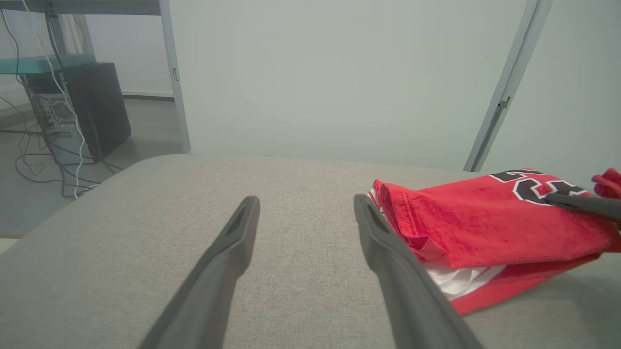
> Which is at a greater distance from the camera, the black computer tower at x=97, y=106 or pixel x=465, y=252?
the black computer tower at x=97, y=106
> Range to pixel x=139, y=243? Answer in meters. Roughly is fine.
roughly 0.26 meters
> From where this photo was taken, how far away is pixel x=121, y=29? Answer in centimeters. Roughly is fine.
roughly 223 centimeters
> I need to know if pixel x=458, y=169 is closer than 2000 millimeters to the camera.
yes
